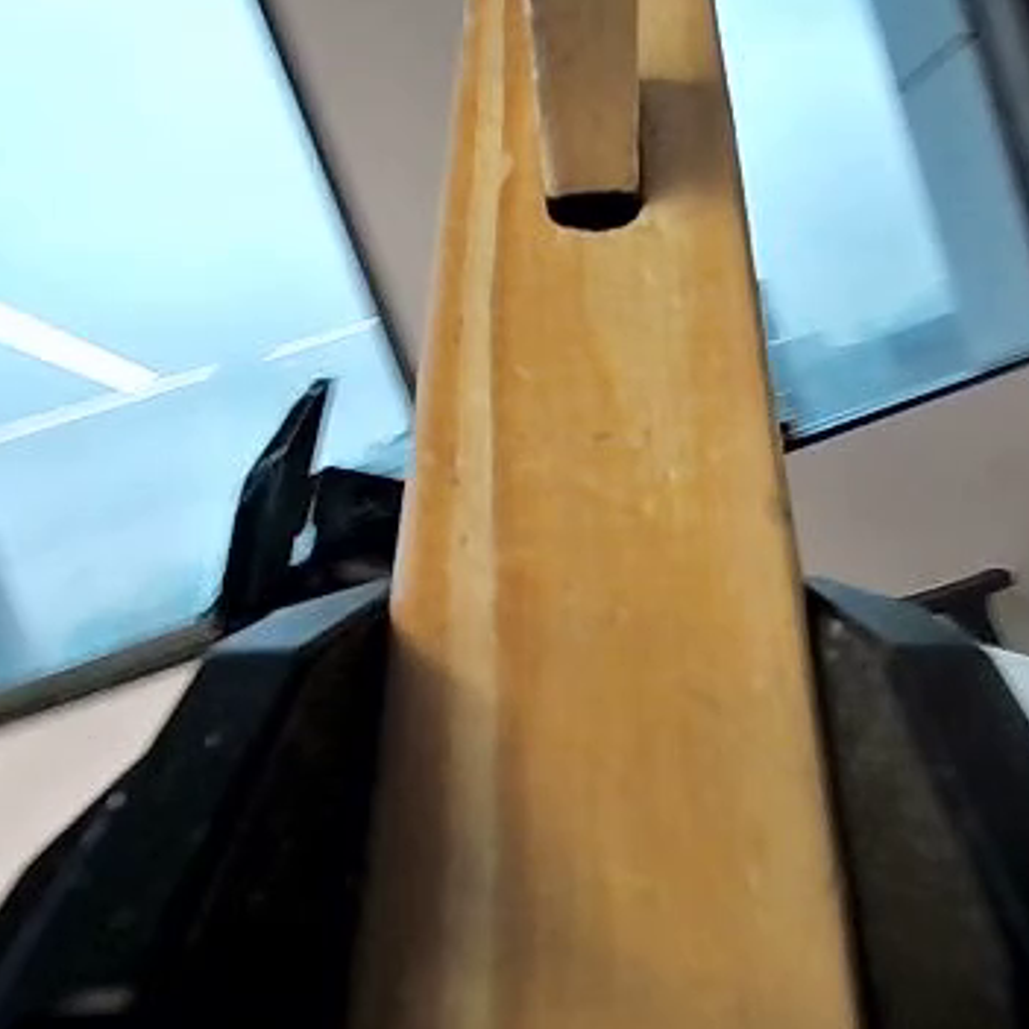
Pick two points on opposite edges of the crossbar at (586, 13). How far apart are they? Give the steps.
Physical span ≈ 1.1 cm
Opposite edges: (532, 15), (637, 13)
Apparent span = sqrt((637 - 532)^2 + (15 - 13)^2) = 105 px
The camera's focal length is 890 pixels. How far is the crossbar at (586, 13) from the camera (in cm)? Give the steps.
Depth = focal length * physical span / apparent span = 890 * 1.1 / 105 = 9.3 cm
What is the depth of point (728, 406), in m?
0.093
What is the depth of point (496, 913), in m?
0.073
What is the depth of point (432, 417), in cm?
9.7
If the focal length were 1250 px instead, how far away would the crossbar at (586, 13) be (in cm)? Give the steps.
Depth = focal length * physical span / apparent span = 1250 * 1.1 / 105 = 13.1 cm
